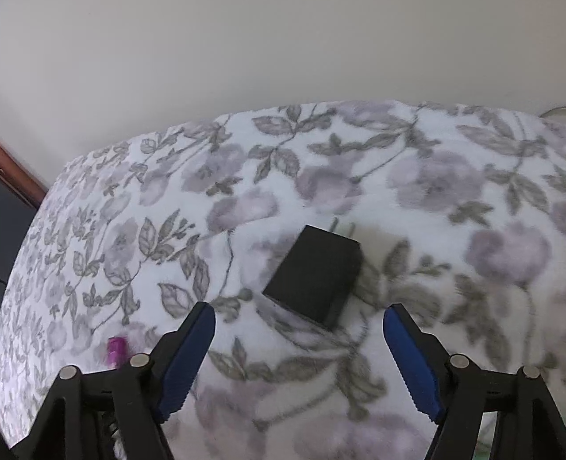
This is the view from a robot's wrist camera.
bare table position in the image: Can't see any bare table.
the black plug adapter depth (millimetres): 151
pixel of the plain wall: column 291, row 30
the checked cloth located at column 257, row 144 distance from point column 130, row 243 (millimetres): Checked cloth not visible.
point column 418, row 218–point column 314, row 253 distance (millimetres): 80
